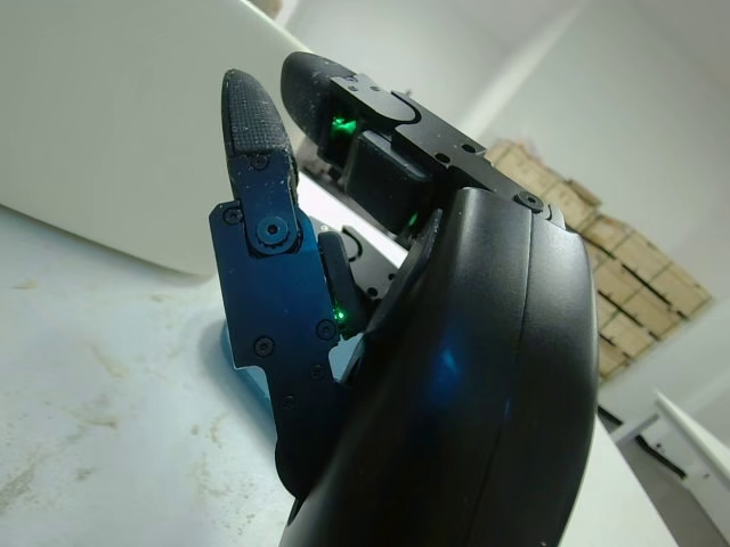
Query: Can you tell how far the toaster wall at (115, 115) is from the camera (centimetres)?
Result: 17.3 centimetres.
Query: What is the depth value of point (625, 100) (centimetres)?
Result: 276.5 centimetres.
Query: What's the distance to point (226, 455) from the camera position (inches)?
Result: 6.5 inches.
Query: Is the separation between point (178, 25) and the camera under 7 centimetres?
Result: No.
